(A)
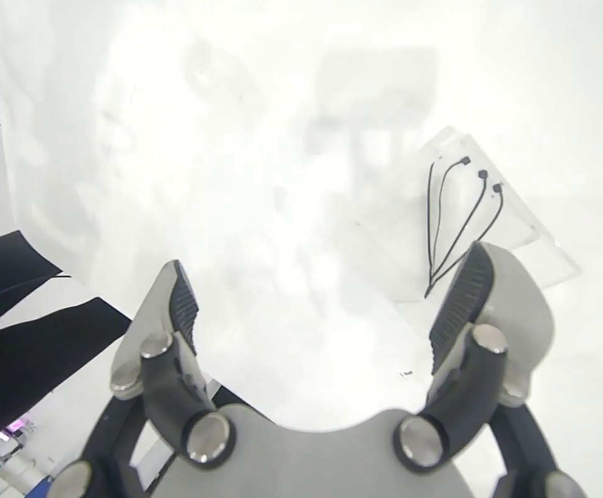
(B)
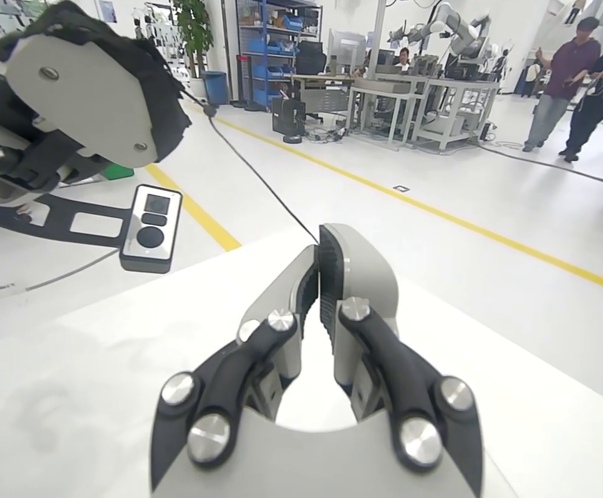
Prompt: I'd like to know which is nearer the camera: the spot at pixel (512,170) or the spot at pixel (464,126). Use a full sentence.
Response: Comparing the spot at pixel (512,170) and the spot at pixel (464,126), the smaller distance from the camera belongs to the spot at pixel (512,170).

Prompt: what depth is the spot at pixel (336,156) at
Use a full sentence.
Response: The spot at pixel (336,156) has a depth from the camera of 311.9 cm.

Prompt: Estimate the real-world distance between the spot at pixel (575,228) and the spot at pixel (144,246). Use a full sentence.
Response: Going straight from the spot at pixel (575,228) to the spot at pixel (144,246) covers 278.3 cm.

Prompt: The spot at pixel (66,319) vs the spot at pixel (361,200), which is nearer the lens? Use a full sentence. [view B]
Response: Between the spot at pixel (361,200) and the spot at pixel (66,319), the nearer to the camera turns out to be the spot at pixel (66,319).

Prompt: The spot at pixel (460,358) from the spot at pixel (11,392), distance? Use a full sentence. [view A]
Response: Taking depth into account, the spot at pixel (460,358) and the spot at pixel (11,392) are 78.7 cm apart.

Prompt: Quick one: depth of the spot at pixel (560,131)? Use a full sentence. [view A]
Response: Looking through the camera, the spot at pixel (560,131) is about 13.9 cm away.

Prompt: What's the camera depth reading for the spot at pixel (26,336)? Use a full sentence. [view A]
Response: From the lens, the spot at pixel (26,336) is about 60.4 cm away.

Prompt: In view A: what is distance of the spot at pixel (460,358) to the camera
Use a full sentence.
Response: Along the camera's viewing axis, the spot at pixel (460,358) is 7.2 cm out.

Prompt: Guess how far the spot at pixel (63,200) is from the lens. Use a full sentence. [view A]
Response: From the lens, the spot at pixel (63,200) is about 30.8 cm away.

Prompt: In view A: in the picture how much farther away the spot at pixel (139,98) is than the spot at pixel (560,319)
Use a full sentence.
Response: The additional distance from the camera to the spot at pixel (139,98), beyond the spot at pixel (560,319), is 4.2 cm.

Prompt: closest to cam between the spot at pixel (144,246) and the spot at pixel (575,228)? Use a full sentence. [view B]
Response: Weighing the spot at pixel (144,246) against the spot at pixel (575,228) for camera distance, the nearer is the spot at pixel (144,246).

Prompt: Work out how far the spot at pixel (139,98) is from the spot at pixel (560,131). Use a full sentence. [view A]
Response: The segment joining the spot at pixel (139,98) and the spot at pixel (560,131) has a length of 28.4 cm.

